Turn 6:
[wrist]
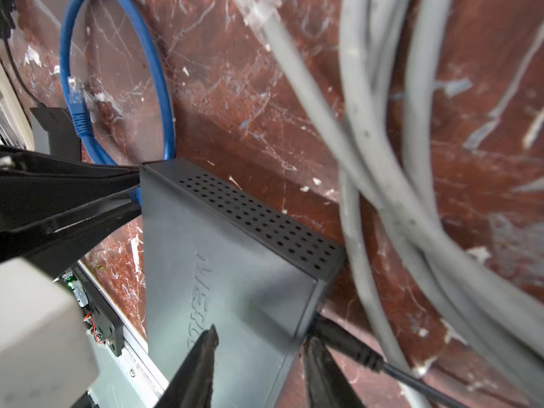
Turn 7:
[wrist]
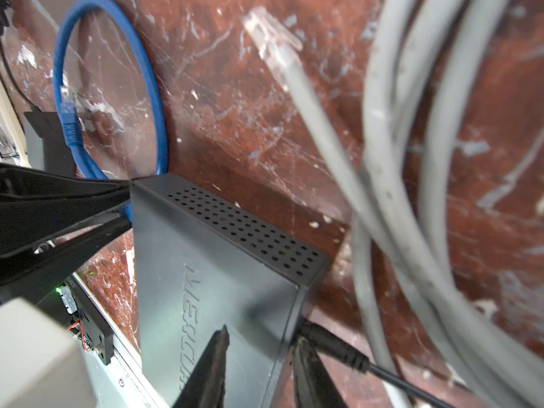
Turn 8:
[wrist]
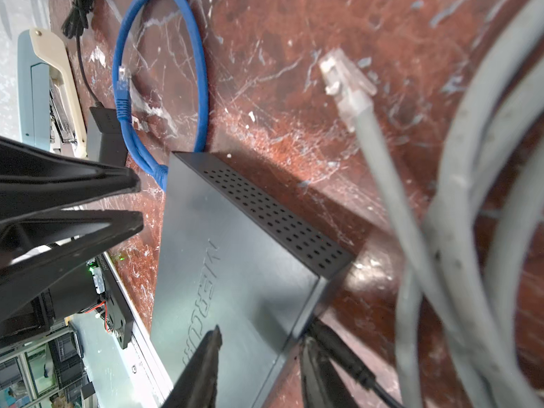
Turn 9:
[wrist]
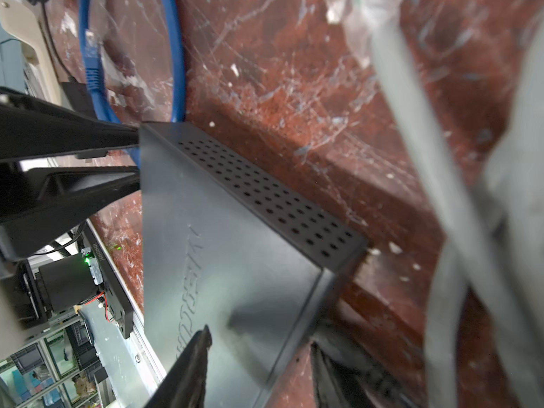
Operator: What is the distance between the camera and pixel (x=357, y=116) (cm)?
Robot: 7.0
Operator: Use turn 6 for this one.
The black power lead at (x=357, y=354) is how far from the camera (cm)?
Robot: 8.9
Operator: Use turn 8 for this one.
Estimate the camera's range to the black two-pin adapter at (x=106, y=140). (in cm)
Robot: 20.2
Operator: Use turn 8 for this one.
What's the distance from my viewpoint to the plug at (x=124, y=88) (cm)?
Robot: 18.1
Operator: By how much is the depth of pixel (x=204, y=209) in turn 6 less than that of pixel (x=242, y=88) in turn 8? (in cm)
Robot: 2.5
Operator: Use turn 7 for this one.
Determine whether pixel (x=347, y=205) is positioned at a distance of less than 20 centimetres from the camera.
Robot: Yes.
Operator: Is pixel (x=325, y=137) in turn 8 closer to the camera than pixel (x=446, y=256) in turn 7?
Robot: No.
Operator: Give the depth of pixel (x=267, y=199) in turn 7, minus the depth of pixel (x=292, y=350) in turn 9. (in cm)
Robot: 3.4
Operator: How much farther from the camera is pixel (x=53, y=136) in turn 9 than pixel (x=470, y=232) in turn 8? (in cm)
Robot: 3.8
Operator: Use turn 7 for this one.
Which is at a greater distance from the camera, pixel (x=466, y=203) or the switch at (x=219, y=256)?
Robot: switch at (x=219, y=256)
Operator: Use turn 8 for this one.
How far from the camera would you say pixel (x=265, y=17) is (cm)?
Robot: 10.6
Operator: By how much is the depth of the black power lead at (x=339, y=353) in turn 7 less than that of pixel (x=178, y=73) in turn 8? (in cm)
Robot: 6.5
